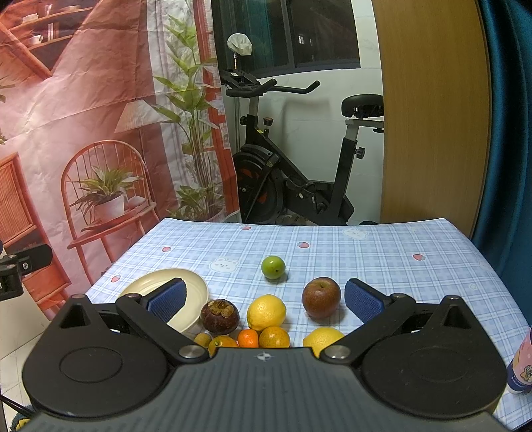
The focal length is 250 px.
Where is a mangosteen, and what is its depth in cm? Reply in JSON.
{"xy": [219, 313], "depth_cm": 34.6}
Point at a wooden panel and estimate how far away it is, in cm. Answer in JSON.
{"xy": [432, 116], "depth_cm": 50.3}
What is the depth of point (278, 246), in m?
0.584
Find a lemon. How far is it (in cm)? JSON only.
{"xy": [266, 311], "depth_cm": 34.7}
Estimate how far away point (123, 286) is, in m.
0.489
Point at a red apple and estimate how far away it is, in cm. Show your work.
Location: (321, 296)
Edge pixels: (303, 307), (340, 288)
Size in pixels = sqrt((340 - 303)**2 + (307 - 288)**2) = 42 px
Real size ~ 6.4 cm
Distance = focal length * real size / size in pixels = 250 * 6.4 / 42 = 38.1 cm
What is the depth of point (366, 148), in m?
1.237
